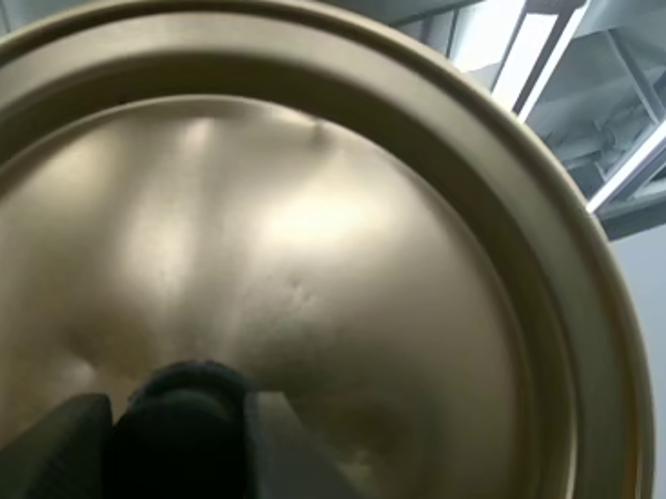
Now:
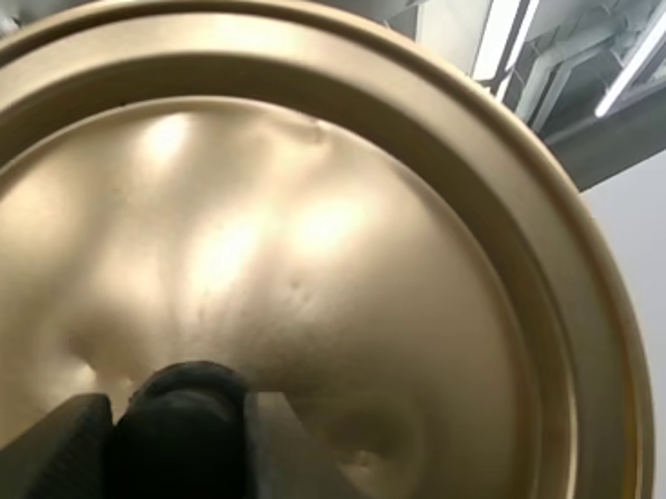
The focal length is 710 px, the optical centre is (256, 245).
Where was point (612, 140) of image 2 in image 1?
hidden
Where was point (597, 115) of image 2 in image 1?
hidden
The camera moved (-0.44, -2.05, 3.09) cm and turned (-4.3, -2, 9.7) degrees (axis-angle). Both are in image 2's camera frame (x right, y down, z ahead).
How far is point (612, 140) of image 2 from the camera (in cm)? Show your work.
In image 1: hidden, so can't triangulate
Depth ≈ 489.3 cm
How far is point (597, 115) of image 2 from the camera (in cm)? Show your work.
In image 1: hidden, so can't triangulate
Depth ≈ 478.6 cm
